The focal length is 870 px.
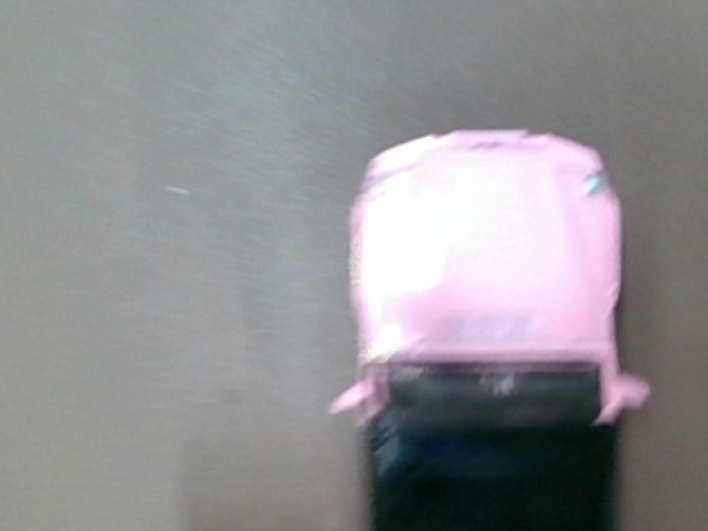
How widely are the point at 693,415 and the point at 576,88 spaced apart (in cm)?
7.2

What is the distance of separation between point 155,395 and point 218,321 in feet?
0.069

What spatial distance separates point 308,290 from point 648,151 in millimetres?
76

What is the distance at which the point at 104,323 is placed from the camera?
190 mm

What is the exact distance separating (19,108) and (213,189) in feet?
0.142

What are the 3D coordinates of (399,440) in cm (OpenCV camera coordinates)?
(0.7, 2.8, 13.9)

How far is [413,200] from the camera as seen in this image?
0.476ft

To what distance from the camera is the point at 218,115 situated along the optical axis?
0.185 metres

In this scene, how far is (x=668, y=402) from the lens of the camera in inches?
6.87

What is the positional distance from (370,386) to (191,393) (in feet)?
0.193

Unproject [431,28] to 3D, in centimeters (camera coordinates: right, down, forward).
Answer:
(1.6, -4.8, 17.9)

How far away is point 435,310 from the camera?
0.465ft

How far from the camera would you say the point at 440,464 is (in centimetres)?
13.8

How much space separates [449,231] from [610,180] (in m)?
0.050

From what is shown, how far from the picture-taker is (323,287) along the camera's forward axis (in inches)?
7.22

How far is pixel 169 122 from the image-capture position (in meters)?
0.187

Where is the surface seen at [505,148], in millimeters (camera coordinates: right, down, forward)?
(26, -20, 146)

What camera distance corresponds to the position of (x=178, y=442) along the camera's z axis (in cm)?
18.8

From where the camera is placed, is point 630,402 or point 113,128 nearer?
point 630,402
